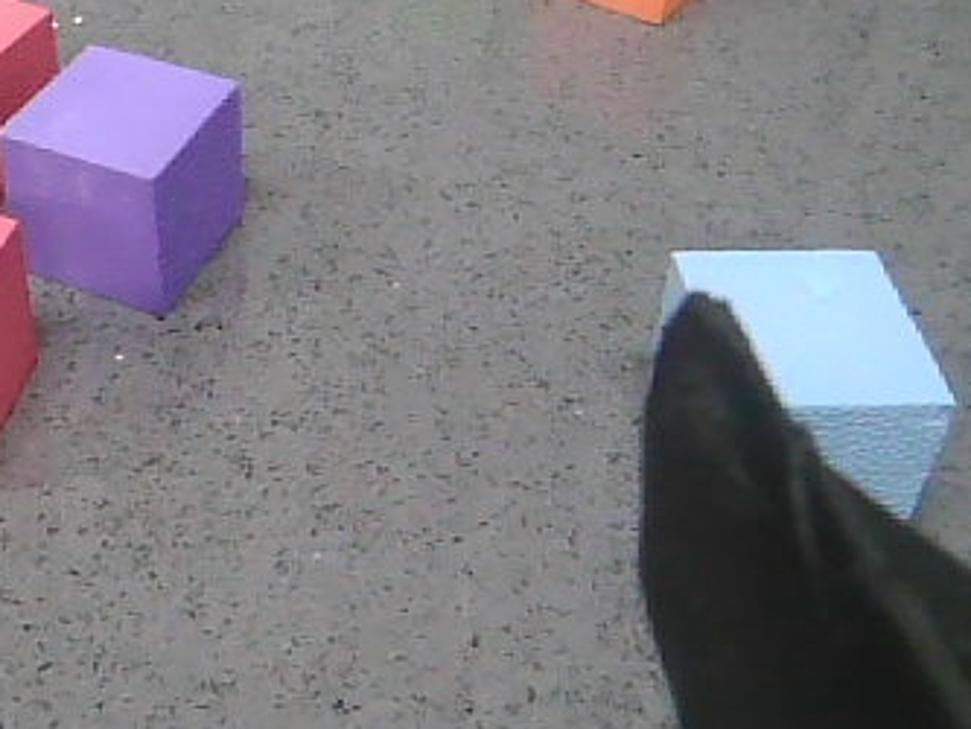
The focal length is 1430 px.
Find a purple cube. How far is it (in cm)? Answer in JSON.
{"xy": [121, 164], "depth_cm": 45.3}
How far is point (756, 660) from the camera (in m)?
0.10
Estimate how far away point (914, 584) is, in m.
0.08
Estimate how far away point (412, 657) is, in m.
0.38
